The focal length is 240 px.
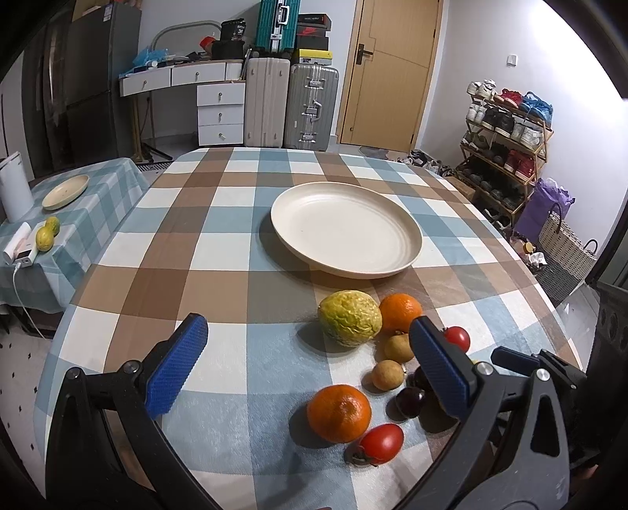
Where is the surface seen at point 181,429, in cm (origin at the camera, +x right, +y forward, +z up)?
(-9.0, 11.7, -13.1)

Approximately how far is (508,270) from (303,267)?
352mm

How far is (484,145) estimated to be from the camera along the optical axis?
1313 millimetres

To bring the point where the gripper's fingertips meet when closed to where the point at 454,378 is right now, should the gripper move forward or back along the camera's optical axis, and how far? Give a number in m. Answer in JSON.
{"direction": "back", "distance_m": 0.067}

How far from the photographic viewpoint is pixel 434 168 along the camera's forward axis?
6.035 feet

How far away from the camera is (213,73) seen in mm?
1261

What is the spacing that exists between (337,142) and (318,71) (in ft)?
3.221

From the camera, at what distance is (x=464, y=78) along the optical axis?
150.9 centimetres

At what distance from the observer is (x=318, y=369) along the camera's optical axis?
17.5cm

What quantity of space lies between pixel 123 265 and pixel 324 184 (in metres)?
0.308

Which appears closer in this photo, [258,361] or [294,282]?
[258,361]

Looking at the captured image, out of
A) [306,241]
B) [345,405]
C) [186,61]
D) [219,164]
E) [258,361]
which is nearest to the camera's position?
[345,405]

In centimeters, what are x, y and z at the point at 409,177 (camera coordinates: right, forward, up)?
(25.0, 54.1, 16.8)

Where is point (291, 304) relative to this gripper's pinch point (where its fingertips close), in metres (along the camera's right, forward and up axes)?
(-0.015, 0.092, -0.021)

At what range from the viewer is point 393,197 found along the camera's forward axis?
0.431 metres

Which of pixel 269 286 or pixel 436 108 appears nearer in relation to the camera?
pixel 269 286

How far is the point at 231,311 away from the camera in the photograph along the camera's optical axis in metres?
0.207

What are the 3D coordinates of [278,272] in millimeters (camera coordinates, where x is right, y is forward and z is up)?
(-31, 252, -28)

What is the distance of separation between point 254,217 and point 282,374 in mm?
215

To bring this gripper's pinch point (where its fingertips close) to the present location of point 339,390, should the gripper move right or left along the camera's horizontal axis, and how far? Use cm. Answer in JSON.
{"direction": "right", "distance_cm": 2.1}

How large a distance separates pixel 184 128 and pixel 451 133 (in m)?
2.554

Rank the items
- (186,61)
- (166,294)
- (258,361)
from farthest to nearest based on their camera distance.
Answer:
(186,61) → (166,294) → (258,361)

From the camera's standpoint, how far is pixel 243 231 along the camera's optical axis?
11.78 inches

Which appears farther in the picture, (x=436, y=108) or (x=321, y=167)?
(x=436, y=108)

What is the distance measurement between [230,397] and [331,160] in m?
0.513

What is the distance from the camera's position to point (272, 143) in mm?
1698

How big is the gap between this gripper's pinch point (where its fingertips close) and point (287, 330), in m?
0.082
